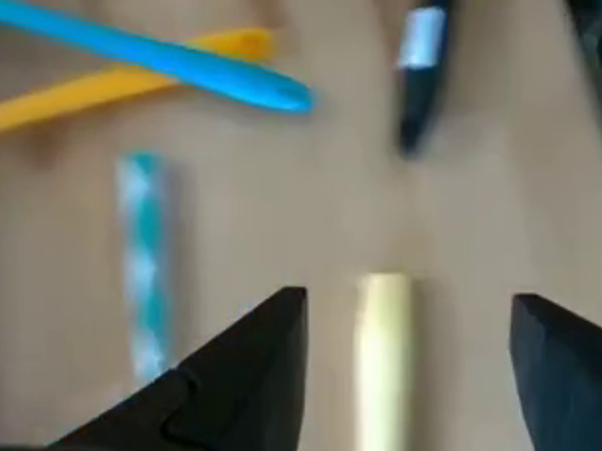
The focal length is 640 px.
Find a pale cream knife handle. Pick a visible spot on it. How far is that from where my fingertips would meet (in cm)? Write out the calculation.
Where the fingertips would meet: at (408, 329), depth ≈ 11.0 cm
Pale cream knife handle: at (387, 333), depth ≈ 25.8 cm
Forward = object depth - fingertip depth = 25.8 - 11.0 = 14.8 cm
Right of the fingertips ≈ 0.5 cm
Down from the fingertips ≈ 2.8 cm
Straight-line distance = sqrt(forward^2 + right^2 + down^2) = sqrt(14.8^2 + 0.5^2 + 2.8^2) = 15.1 cm
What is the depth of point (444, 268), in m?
0.28
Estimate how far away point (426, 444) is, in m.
0.26
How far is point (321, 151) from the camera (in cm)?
28.8
